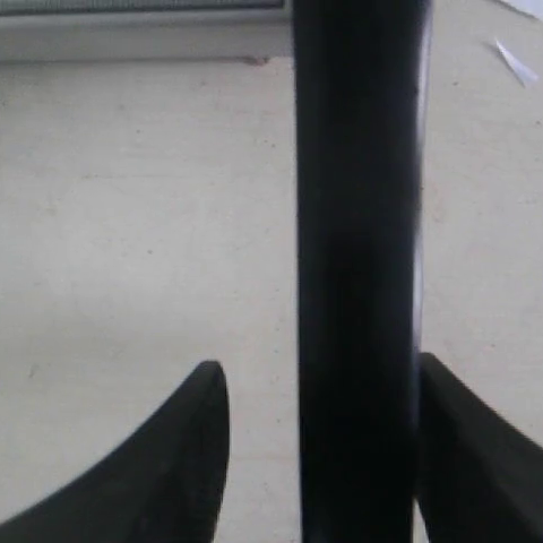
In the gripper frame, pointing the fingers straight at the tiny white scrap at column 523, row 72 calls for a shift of 5.3 centimetres right and 6.5 centimetres up.
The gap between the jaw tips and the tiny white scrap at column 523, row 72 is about 9.7 centimetres.
